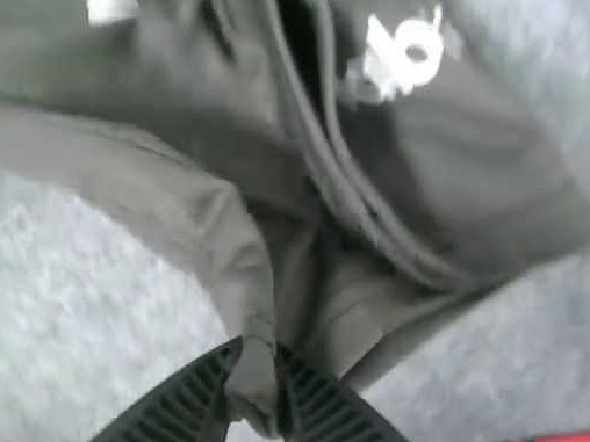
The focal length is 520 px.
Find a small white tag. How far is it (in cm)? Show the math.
Position in the image: (105, 7)
Edges: (87, 8), (138, 8)
Size in pixels = 138 - 87 = 51 px
Physical size ≈ 1.5 cm
Depth = focal length · physical size / size in pixels = 520 · 1.5 / 51 = 15.3 cm
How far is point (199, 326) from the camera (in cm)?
21.9
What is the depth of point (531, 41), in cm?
17.3
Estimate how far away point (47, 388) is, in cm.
23.4
